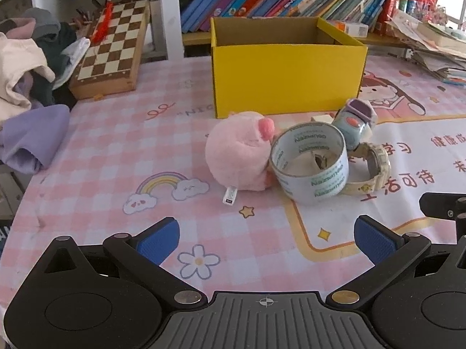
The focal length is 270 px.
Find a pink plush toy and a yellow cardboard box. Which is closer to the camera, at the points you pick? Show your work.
Pink plush toy: pixel (237, 149), depth ≈ 25.9 cm
Yellow cardboard box: pixel (271, 65), depth ≈ 36.6 cm
Comparison: 25.9 < 36.6
Closer: pink plush toy
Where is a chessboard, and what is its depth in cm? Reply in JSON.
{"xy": [107, 70], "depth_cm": 44.3}
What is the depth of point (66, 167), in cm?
31.0
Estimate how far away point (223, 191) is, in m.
0.30
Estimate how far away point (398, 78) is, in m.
0.59
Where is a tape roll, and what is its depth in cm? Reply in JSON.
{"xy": [309, 136], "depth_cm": 31.4}
